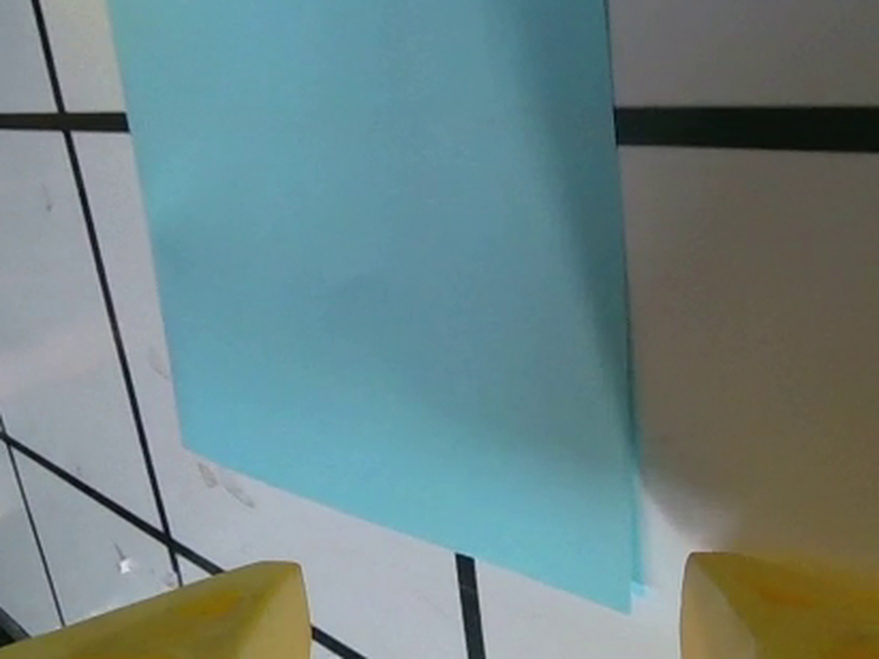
To be in line with the paper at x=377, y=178, the fingertips should slide 0.6 inches to the left.
The along-axis distance from the fingertips to the paper works out to 1.6 inches.
